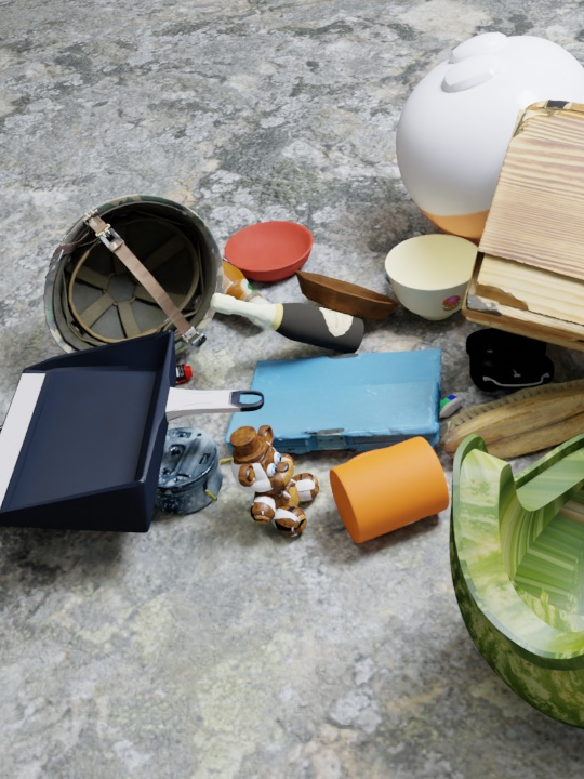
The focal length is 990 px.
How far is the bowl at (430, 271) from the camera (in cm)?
122.3
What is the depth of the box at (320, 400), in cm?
111.4
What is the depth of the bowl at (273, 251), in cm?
134.9
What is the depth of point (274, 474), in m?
0.956
